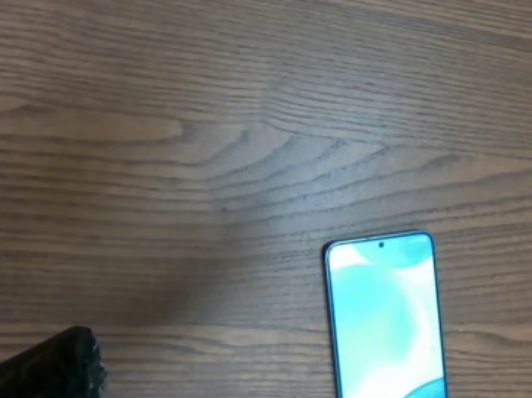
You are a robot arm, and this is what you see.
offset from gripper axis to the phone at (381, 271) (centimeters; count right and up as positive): [3.1, -11.4]
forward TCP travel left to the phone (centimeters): 18.3
